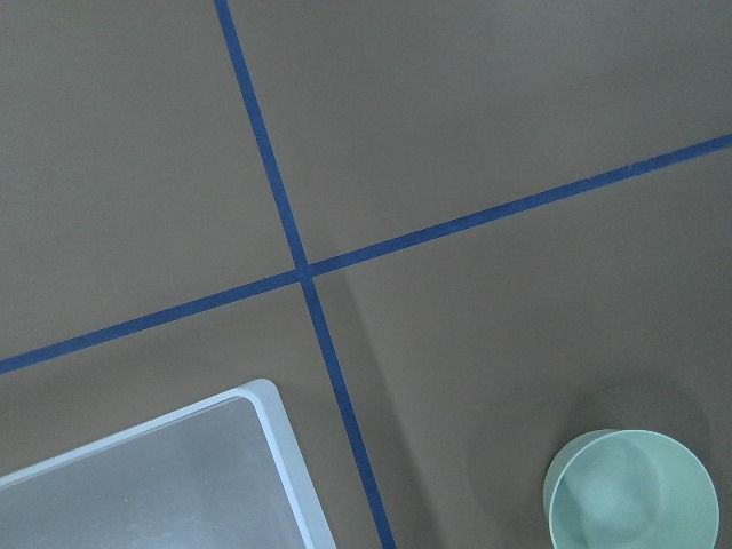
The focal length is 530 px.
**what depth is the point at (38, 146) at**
It's roughly 41.0 centimetres from the lens.

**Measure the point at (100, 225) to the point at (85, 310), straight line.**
Roughly 6.6 centimetres.

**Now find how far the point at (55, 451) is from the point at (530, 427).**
About 36.4 centimetres apart.

